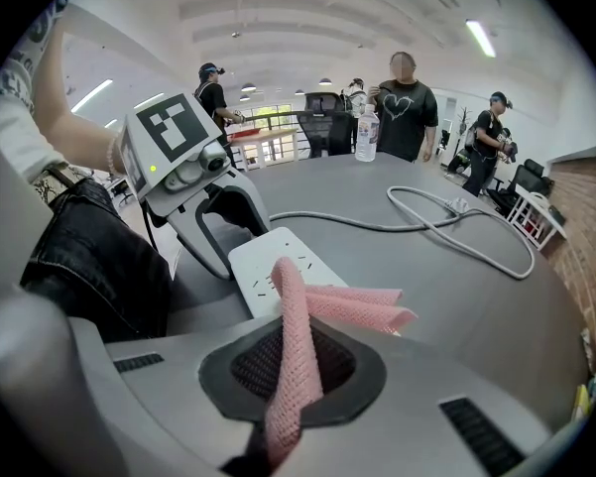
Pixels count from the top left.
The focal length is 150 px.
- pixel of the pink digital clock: Not in the image.
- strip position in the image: 261,269
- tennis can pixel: No tennis can visible.
